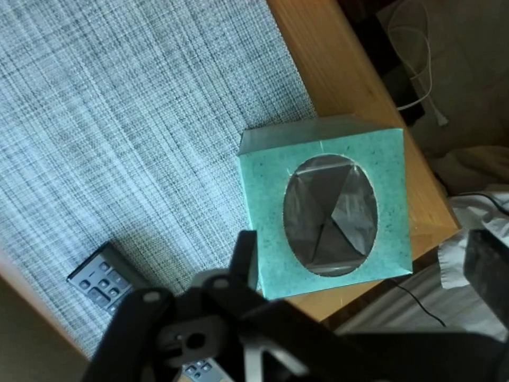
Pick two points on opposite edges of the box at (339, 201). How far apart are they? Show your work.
Real size ~ 10.7 cm
Edge pixels: (249, 216), (405, 191)
Apparent size = sqrt((405 - 249)**2 + (216 - 191)**2) = 158 px
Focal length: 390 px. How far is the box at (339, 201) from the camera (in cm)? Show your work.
Distance = focal length * real size / apparent size = 390 * 10.7 / 158 = 26.4 cm
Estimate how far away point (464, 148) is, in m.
1.07
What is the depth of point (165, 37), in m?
0.35
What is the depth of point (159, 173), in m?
0.38
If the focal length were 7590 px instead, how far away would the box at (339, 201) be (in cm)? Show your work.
Distance = focal length * real size / apparent size = 7590 * 10.7 / 158 = 514.0 cm
